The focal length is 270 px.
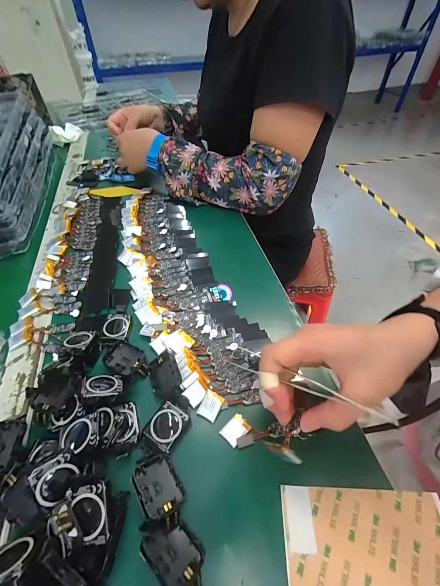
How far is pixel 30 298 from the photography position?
35.2cm

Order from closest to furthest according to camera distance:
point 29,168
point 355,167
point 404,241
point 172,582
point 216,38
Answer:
point 172,582 → point 29,168 → point 216,38 → point 404,241 → point 355,167

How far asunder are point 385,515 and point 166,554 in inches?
6.58

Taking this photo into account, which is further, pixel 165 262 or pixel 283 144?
pixel 283 144

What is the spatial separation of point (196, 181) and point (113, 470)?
44.5cm

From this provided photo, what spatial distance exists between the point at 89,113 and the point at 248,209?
2.412 ft

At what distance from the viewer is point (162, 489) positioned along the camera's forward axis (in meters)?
0.21

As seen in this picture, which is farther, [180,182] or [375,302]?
[375,302]

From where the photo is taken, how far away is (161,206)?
0.50 metres

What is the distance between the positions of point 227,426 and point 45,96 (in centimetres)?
274.2

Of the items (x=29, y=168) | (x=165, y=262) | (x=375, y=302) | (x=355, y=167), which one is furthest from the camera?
(x=355, y=167)

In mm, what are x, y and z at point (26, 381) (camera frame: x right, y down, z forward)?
(-205, 93, 287)

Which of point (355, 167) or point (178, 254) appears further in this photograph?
point (355, 167)

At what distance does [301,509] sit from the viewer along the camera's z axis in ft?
0.70

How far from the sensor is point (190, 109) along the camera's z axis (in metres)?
0.71

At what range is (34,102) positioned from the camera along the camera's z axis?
84.9 centimetres

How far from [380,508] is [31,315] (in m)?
0.41

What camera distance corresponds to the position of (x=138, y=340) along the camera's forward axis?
0.32 meters

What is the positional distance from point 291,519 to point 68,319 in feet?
1.01

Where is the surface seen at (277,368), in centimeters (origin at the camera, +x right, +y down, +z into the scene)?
(4.3, 5.6, 20.3)

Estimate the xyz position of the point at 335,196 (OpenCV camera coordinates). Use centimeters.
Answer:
(81.5, -67.9, 191.4)

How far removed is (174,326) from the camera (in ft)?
1.06

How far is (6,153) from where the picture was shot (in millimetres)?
449
